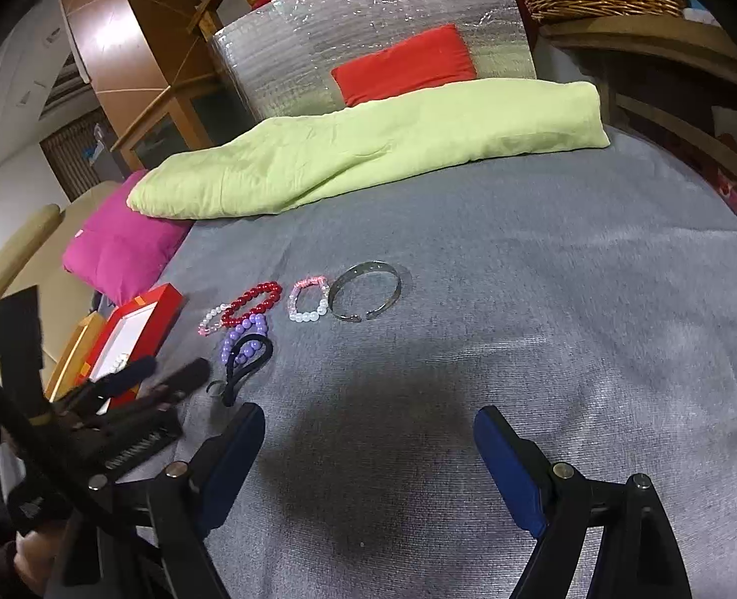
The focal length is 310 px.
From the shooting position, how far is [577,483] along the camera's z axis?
5.7 centimetres

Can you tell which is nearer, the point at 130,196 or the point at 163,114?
the point at 130,196

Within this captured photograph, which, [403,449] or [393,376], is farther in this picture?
[393,376]

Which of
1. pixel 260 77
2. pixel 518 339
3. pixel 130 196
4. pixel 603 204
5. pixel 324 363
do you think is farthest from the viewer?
pixel 260 77

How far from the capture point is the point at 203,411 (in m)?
0.222

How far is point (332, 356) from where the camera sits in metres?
0.215

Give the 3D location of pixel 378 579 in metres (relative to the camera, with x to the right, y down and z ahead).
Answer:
(0.005, 0.135, 0.103)

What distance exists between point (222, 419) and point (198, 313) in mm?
190

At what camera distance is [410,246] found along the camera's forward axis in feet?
0.913

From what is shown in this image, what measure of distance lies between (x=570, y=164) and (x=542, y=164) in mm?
41

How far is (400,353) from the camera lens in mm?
196

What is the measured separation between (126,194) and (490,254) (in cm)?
84.0

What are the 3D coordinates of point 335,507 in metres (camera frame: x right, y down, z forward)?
(-0.018, 0.111, 0.137)

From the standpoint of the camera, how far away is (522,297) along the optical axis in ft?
0.634

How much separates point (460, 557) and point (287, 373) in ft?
0.557

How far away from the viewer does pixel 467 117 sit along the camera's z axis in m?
0.366

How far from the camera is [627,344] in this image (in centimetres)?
13.7

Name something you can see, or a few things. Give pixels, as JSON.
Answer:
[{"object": "silver bangle", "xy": [364, 291]}]
